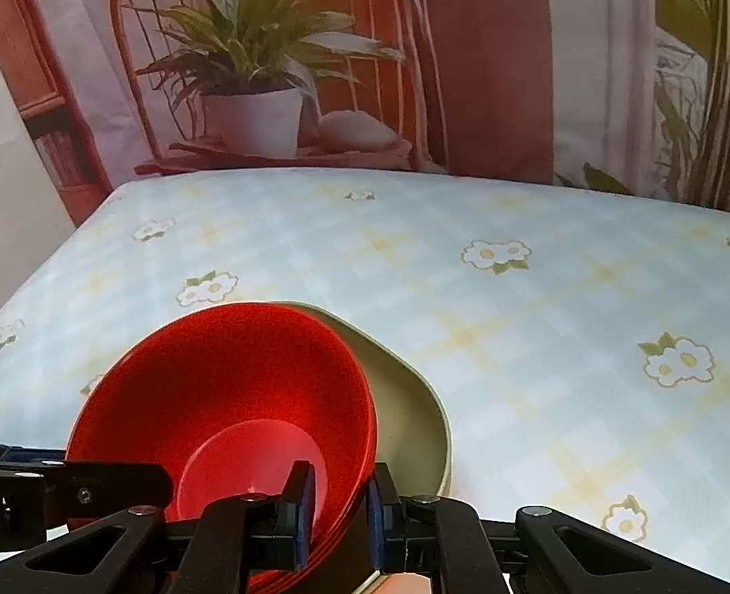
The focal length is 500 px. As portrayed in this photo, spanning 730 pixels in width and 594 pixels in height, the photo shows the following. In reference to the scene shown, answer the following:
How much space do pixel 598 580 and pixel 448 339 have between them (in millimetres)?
225

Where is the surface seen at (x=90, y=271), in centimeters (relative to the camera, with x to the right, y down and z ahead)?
(-24.8, -2.9, 41.9)

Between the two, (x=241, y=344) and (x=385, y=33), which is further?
(x=385, y=33)

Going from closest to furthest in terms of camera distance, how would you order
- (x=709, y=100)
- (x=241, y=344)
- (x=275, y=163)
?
(x=241, y=344), (x=709, y=100), (x=275, y=163)

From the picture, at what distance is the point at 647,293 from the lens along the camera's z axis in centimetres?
28.5

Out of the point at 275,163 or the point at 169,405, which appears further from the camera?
the point at 275,163

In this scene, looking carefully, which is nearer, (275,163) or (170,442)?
(170,442)

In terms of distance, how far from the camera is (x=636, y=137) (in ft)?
1.357

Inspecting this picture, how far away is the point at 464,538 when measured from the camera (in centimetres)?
7.6

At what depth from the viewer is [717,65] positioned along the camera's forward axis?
326 mm

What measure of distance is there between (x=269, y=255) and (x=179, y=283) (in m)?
0.072

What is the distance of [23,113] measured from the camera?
28.05 inches

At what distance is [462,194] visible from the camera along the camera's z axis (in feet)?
1.333

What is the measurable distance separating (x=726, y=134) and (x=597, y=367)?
0.298 m

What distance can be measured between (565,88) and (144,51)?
1.617 feet

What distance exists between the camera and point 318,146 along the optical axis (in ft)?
1.842

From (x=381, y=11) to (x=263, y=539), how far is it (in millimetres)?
471

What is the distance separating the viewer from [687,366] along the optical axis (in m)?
0.237

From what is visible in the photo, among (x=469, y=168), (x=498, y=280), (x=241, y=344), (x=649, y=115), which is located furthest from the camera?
(x=469, y=168)

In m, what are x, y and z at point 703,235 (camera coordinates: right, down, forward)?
(0.254, -0.054, 0.323)

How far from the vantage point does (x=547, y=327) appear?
0.278m

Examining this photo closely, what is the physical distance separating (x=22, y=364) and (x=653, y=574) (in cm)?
41.8

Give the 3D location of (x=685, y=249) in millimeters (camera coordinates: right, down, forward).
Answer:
(228, -40, 313)
